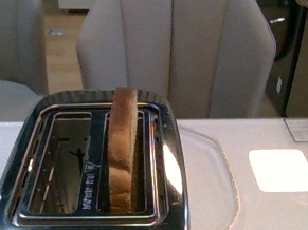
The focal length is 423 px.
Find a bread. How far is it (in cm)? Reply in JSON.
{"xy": [125, 146], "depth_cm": 33.0}
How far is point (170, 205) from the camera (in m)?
0.316
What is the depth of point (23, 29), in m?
1.371
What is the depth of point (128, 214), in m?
0.308
